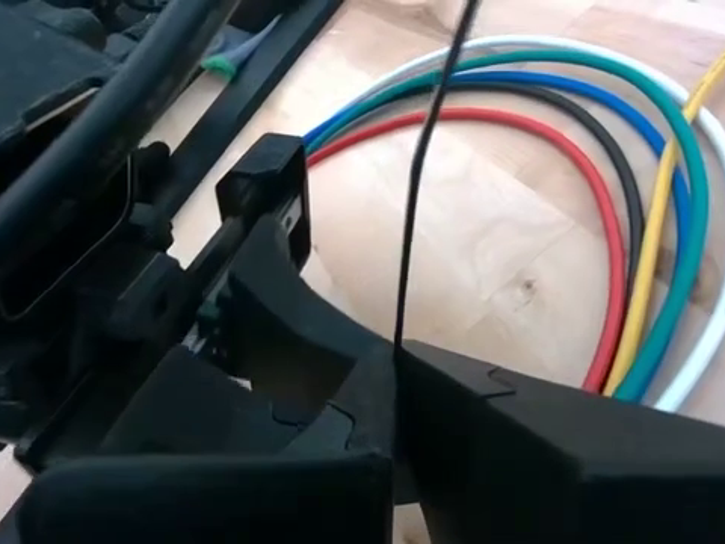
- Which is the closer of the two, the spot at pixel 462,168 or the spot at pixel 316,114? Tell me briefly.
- I'd say the spot at pixel 462,168.
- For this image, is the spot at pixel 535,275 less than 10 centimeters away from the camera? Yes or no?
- No.
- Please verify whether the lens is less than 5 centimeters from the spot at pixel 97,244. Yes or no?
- No.
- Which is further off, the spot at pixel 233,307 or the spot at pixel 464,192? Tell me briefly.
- That's the spot at pixel 464,192.
